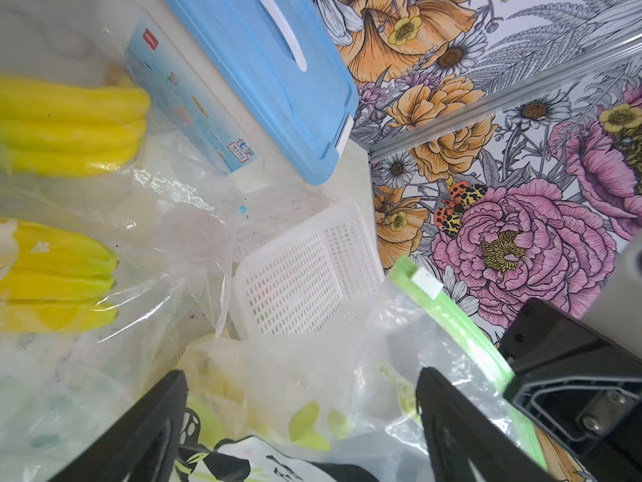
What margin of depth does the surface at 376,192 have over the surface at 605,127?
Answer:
About 34.6 cm
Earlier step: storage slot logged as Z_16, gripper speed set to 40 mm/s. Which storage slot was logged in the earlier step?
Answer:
Z_16
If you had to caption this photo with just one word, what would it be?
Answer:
Packing
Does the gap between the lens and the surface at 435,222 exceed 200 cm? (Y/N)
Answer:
N
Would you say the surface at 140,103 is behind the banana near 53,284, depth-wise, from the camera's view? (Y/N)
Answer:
Y
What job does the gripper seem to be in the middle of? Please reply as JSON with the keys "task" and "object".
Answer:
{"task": "handling or opening a bag", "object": "clear plastic zip bag"}
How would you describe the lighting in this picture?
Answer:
Bright and fairly even
